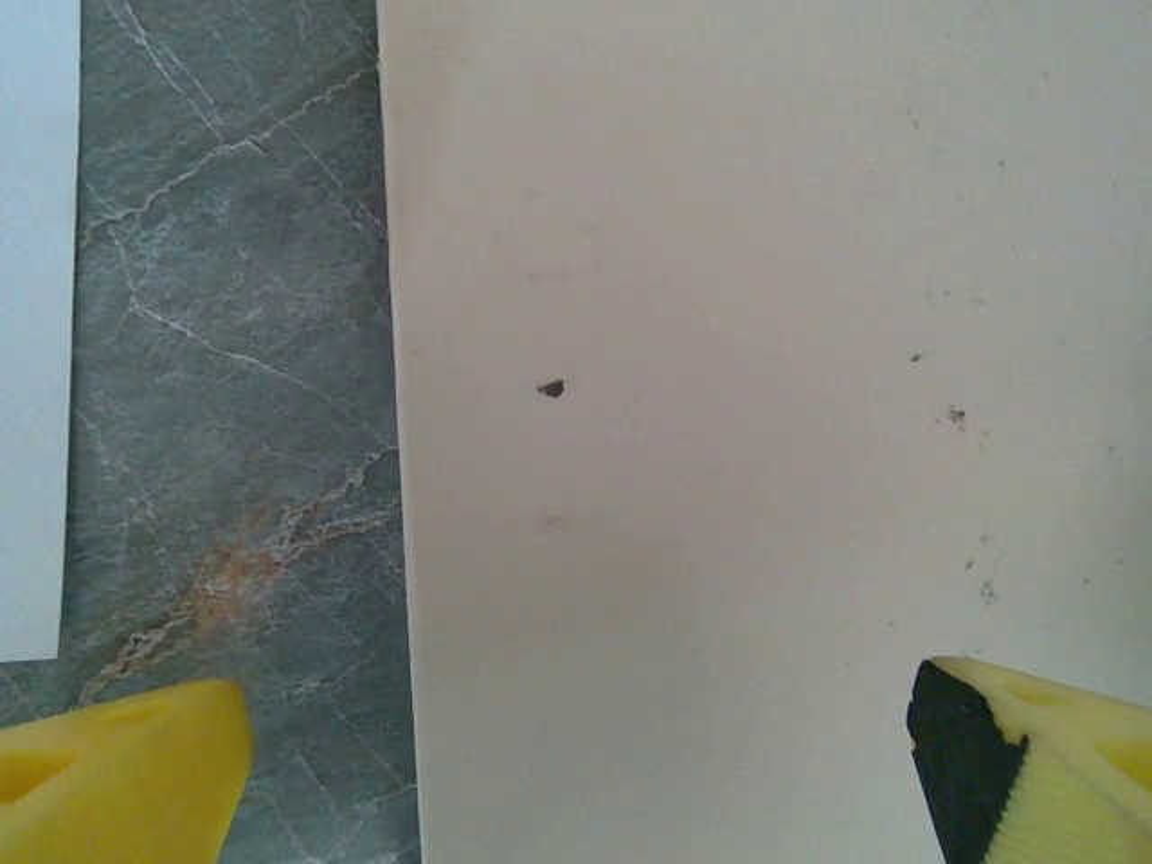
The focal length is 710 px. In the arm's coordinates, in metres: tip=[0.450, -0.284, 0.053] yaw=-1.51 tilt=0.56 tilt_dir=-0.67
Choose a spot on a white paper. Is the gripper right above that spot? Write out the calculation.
White paper: pixel (38, 31)
Going straight down, the gripper lands at: (504, 625)
Error right in the image ≈ -0.065 m
Error up in the image ≈ 0.091 m
Image right, in the arm's axes = (cos(yaw), sin(yaw)) = (cos(-1.51), sin(-1.51)) = (0.061, -0.998)
Image up, in the arm's axes = (-sin(yaw), cos(yaw)) = (0.998, 0.061)
Move = error right * image right + error up * image up = -0.065 * (0.061, -0.998) + 0.091 * (0.998, 0.061) = (0.087, 0.070) m
Goal = tip + move = (0.450, -0.284) + (0.087, 0.070) = (0.537, -0.214) m
Distance to move = sqrt(0.087^2 + 0.070^2) = 0.112 m
Lined up (within 0.02 m)? 0.112 >= 0.02, so no
